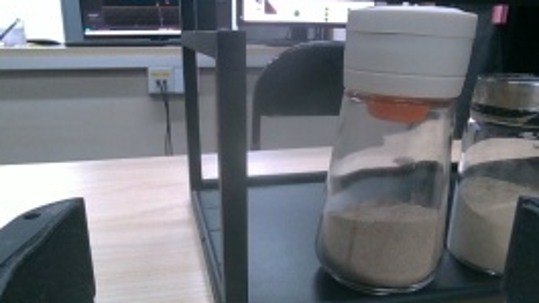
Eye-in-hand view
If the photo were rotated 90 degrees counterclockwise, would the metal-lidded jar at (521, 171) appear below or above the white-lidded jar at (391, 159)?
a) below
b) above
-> b)
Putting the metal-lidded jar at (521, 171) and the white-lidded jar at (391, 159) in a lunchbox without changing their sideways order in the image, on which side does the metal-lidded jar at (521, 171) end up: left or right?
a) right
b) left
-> a)
